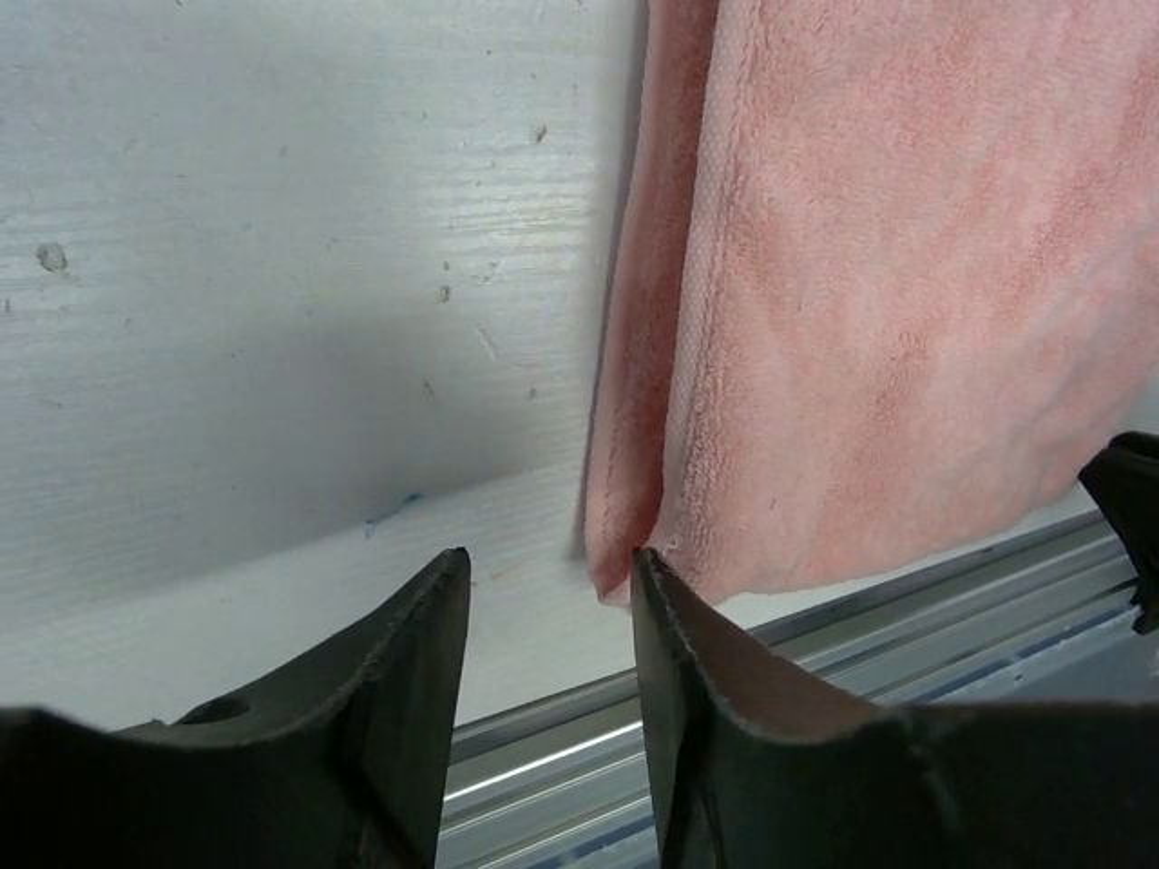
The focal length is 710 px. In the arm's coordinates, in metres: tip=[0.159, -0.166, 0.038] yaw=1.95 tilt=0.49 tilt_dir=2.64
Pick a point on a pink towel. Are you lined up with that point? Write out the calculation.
Pink towel: at (882, 317)
Spot straight below the gripper: (510, 482)
Error right in the image ≈ 0.100 m
Error up in the image ≈ 0.032 m
Image right, in the arm's axes = (cos(yaw), sin(yaw)) = (cos(1.95), sin(1.95)) = (-0.370, 0.929)
Image up, in the arm's axes = (-sin(yaw), cos(yaw)) = (-0.929, -0.370)
Move = error right × image right + error up × image up = 0.100 × (-0.370, 0.929) + 0.032 × (-0.929, -0.370) = (-0.067, 0.081) m
Target = tip + move = (0.159, -0.166) + (-0.067, 0.081) = (0.092, -0.085) m
Distance to move = √((-0.067)² + 0.081²) = 0.105 m
Lined up (within 0.02 m)? 0.105 ≥ 0.02, so no
